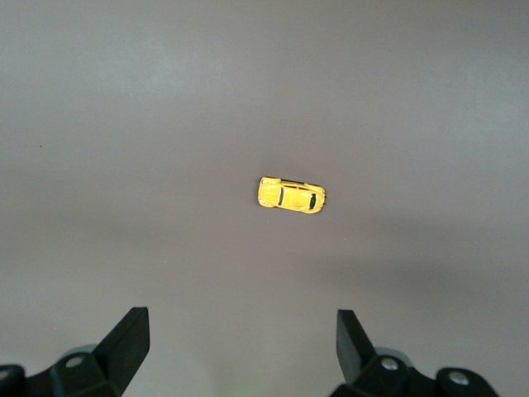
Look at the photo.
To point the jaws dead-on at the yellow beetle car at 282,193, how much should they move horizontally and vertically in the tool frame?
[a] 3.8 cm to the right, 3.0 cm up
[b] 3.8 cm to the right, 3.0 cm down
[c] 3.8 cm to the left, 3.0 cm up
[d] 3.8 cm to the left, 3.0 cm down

a

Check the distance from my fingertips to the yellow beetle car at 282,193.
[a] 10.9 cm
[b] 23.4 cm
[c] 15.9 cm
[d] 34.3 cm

d

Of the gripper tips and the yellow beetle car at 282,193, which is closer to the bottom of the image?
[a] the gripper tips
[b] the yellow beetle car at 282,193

a

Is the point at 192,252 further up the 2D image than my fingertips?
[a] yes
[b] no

a

